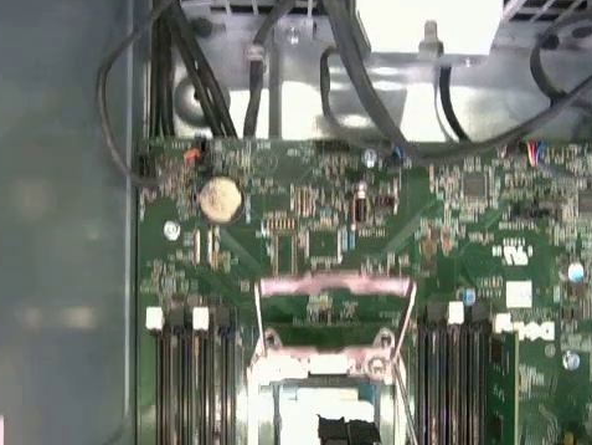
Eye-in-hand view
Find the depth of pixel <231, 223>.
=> 241 millimeters.
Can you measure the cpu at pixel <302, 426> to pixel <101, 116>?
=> 162 millimeters.
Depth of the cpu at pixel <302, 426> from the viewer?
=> 226 millimeters.
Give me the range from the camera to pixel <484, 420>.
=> 229 millimeters.
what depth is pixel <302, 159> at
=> 243 millimeters.
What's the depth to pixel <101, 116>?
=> 201 millimeters.
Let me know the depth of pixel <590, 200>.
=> 241 millimeters.
